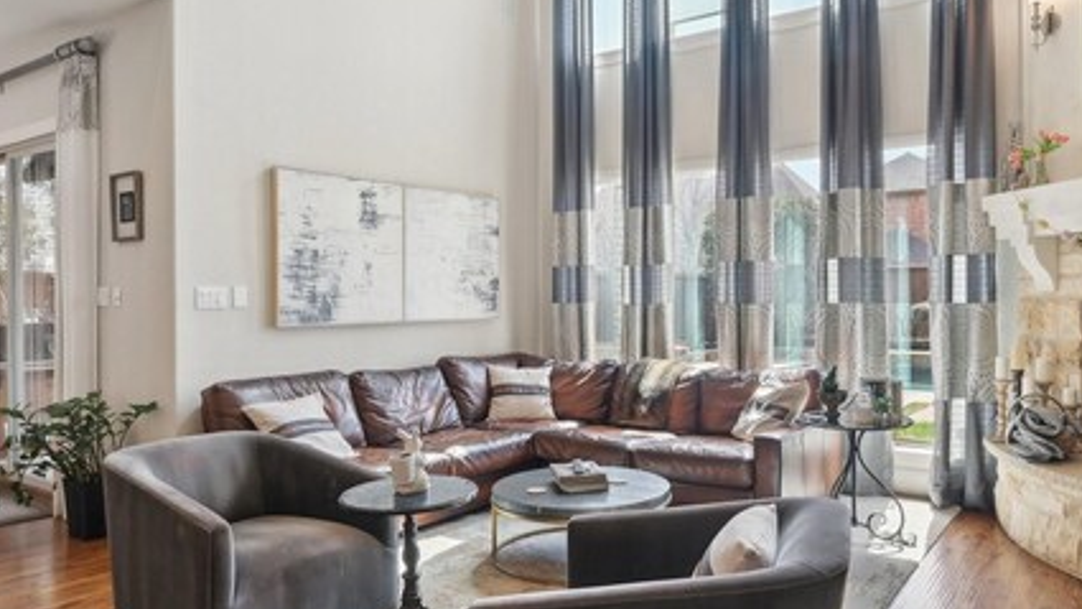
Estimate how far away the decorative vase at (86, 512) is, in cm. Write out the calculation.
Endpoints: (82, 477), (86, 540)
True size ≈ 32.6 cm
Apparent size = sqrt((86 - 82)^2 + (540 - 477)^2) = 63 px
Focal length ≈ 820 px
Depth = focal length * true size / apparent size = 820 * 32.6 / 63 = 424.3 cm
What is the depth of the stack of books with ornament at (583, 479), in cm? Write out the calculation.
Endpoints: (551, 481), (607, 474)
True size ≈ 22.6 cm
Apparent size = sqrt((607 - 551)^2 + (481 - 474)^2) = 56 px
Depth = focal length * true size / apparent size = 820 * 22.6 / 56 = 330.9 cm
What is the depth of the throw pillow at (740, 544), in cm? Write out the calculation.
Endpoints: (703, 554), (777, 554)
True size ≈ 16.3 cm
Apparent size = 777 - 703 = 74 px
Depth = focal length * true size / apparent size = 820 * 16.3 / 74 = 180.6 cm
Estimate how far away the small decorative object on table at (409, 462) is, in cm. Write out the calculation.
Endpoints: (400, 429), (412, 495)
True size ≈ 21.5 cm
Apparent size = sqrt((412 - 400)^2 + (495 - 429)^2) = 67 px
Depth = focal length * true size / apparent size = 820 * 21.5 / 67 = 263.1 cm
